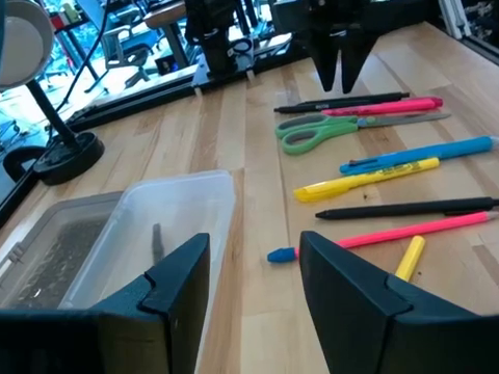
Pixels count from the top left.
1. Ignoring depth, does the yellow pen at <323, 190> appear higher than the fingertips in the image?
yes
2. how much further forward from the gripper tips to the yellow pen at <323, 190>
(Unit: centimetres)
21.6
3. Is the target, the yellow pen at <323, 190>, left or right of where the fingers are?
right
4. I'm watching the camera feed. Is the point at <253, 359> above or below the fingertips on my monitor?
below
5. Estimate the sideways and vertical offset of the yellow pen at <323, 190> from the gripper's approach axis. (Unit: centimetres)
right 8.6, down 5.8
